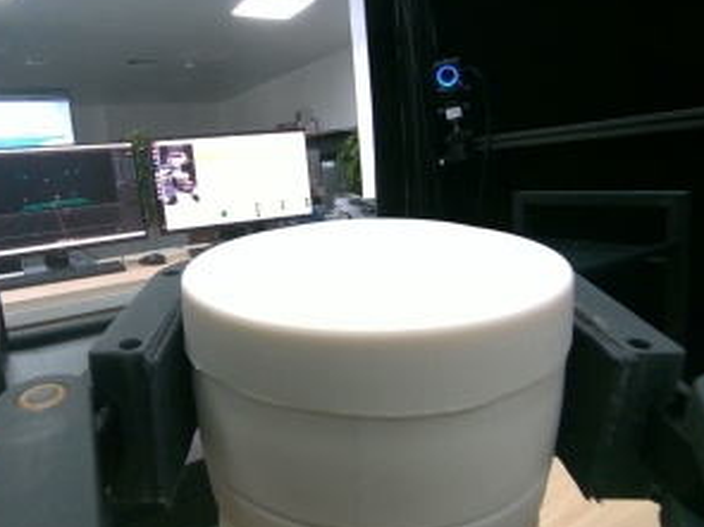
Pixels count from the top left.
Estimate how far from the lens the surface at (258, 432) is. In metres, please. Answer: 0.070 metres
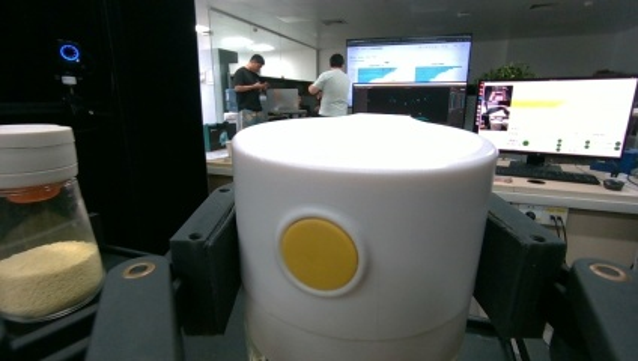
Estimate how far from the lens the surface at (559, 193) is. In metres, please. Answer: 1.322 metres
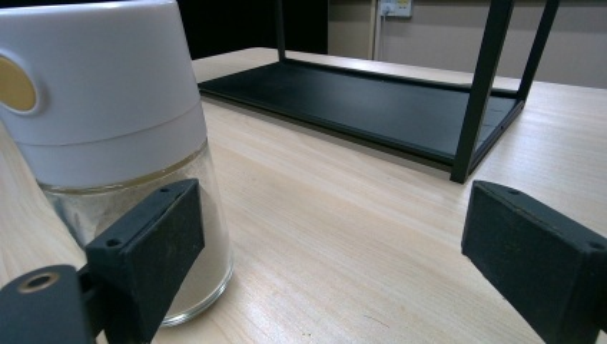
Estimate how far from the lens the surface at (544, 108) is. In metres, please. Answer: 0.299 metres
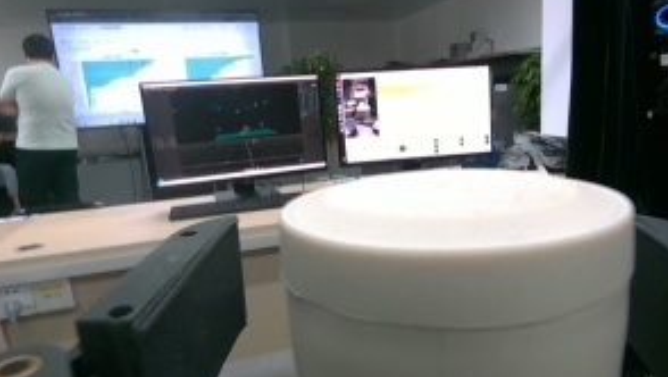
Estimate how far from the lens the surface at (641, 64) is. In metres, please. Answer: 1.008 metres
